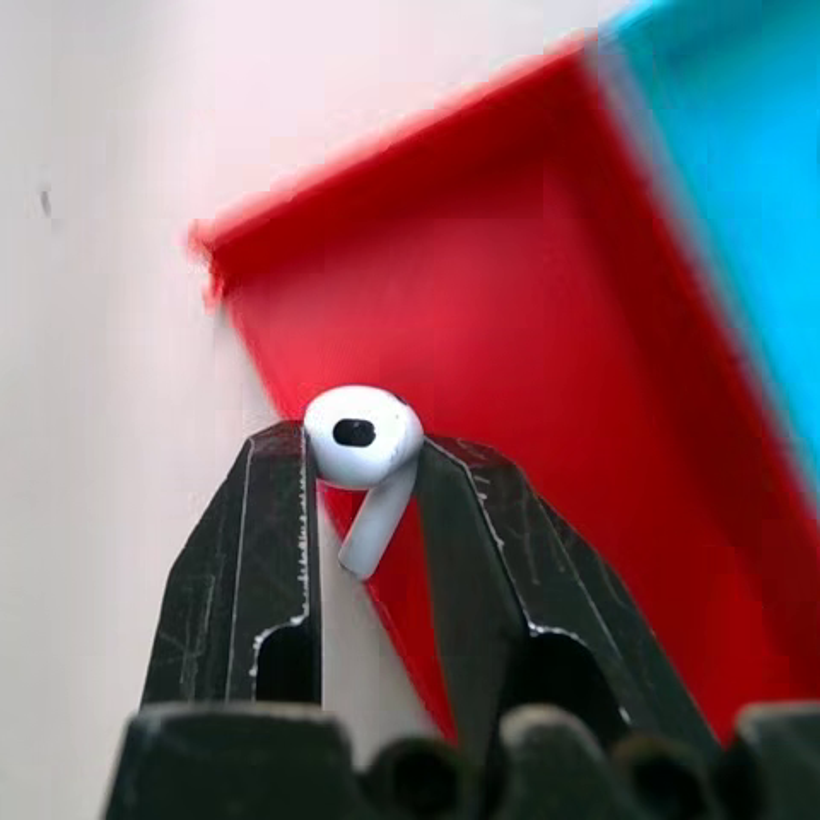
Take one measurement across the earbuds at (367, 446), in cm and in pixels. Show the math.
True size ~ 2.6 cm
Edge pixels: (352, 386), (391, 535)
Size in the image = sqrt((391 - 352)**2 + (535 - 386)**2) = 154 px
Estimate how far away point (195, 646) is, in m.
0.06
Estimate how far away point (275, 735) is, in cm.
5.0
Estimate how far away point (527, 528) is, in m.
0.07
